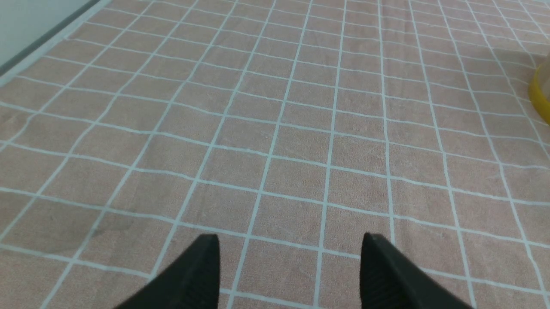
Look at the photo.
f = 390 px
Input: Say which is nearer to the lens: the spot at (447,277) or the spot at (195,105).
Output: the spot at (447,277)
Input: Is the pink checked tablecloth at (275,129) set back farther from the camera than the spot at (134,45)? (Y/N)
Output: N
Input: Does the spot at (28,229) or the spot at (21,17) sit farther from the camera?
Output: the spot at (21,17)
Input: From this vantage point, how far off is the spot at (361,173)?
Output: 0.291m
